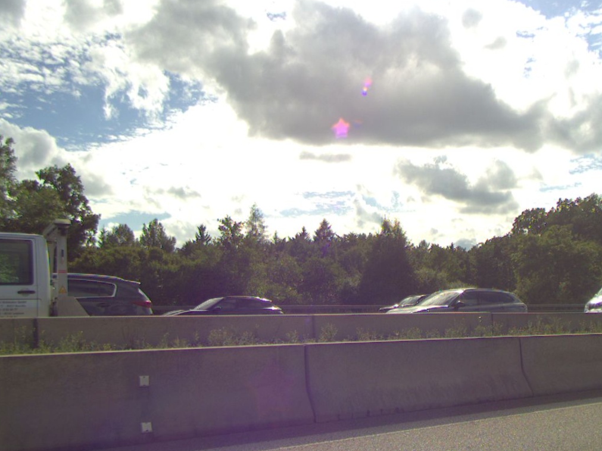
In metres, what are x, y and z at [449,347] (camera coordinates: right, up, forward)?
(1.95, -1.54, 7.54)

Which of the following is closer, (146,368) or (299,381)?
(146,368)

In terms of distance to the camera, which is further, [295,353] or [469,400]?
[469,400]

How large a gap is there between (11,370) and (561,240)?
5674 cm

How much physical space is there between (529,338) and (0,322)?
6.87 m

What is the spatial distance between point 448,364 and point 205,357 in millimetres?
3343

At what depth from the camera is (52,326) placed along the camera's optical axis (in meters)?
6.44

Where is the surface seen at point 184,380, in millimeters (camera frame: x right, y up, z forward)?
(-1149, -1484, 5749)

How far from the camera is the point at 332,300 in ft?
132

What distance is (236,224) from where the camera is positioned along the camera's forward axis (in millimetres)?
36769

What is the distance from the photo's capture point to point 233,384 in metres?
6.00

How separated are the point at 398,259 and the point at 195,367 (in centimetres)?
3832

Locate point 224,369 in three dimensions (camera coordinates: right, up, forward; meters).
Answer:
(-0.79, -1.43, 5.97)

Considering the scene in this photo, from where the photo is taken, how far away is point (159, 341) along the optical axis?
675cm

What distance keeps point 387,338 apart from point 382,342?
0.09 m

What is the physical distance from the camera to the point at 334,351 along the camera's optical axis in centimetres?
666

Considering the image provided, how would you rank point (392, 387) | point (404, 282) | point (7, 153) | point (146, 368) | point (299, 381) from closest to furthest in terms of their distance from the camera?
1. point (146, 368)
2. point (299, 381)
3. point (392, 387)
4. point (7, 153)
5. point (404, 282)

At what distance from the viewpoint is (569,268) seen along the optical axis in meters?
52.4

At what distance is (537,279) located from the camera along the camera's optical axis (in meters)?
50.7

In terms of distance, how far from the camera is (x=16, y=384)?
199 inches

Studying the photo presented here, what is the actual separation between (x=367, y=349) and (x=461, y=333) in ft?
5.46

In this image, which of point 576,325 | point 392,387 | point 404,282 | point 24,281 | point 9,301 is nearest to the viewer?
point 392,387

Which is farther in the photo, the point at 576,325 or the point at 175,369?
the point at 576,325
